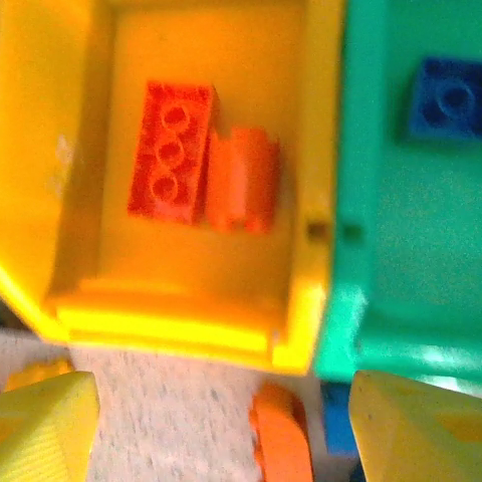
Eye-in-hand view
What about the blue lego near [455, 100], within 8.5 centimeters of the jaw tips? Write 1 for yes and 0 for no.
0
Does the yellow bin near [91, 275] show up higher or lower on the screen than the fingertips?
In the picture, the yellow bin near [91, 275] appears higher than the fingertips.
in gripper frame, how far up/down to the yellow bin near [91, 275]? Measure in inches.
Shift 1.1 inches down.
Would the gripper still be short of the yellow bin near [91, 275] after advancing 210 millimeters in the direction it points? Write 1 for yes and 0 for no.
0
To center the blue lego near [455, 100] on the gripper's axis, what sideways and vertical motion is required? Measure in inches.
It's 3.8 inches to the right and 2.1 inches up in the gripper's frame.
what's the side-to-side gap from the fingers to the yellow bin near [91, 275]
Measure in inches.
Just about 2.5 inches to the left.
